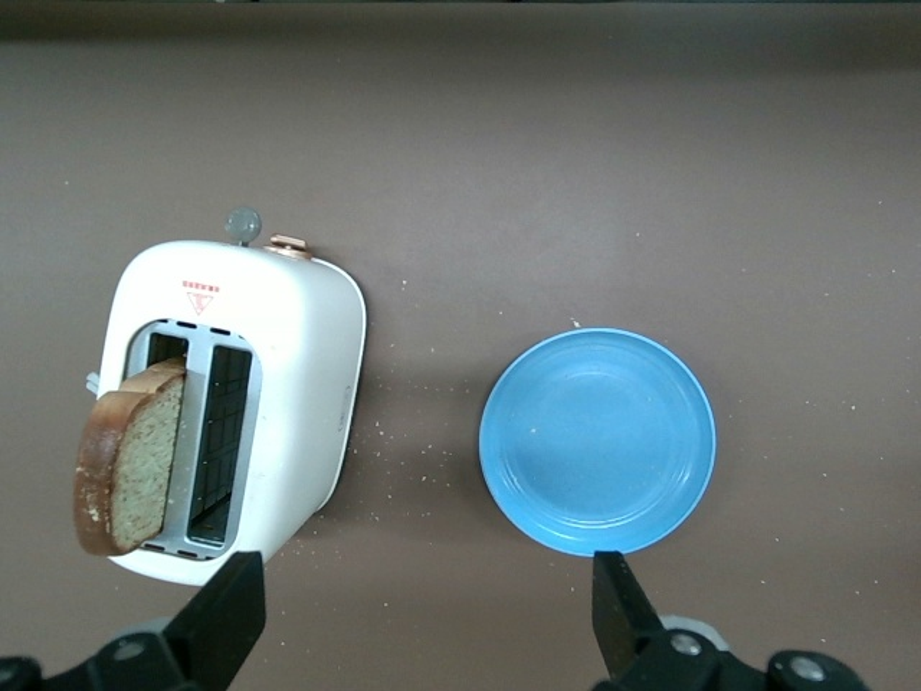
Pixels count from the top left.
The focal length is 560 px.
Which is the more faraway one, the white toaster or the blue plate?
The blue plate

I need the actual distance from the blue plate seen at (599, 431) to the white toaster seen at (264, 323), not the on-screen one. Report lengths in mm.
~297 millimetres

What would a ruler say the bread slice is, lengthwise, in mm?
~100 millimetres

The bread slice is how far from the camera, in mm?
~298 millimetres

